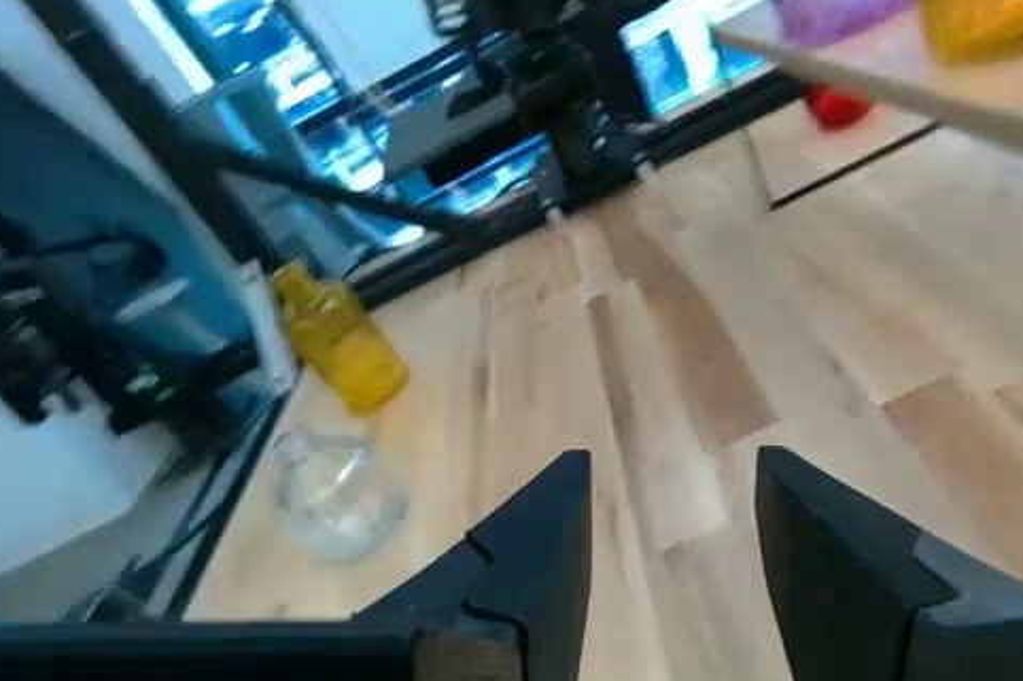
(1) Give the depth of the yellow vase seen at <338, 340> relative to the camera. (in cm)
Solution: In camera coordinates, the yellow vase seen at <338, 340> has a depth of 55 centimetres.
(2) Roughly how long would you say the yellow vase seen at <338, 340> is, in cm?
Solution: At its longest, the yellow vase seen at <338, 340> measures roughly 13 centimetres.
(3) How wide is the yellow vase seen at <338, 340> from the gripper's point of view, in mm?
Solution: The yellow vase seen at <338, 340> is roughly 60 millimetres across.
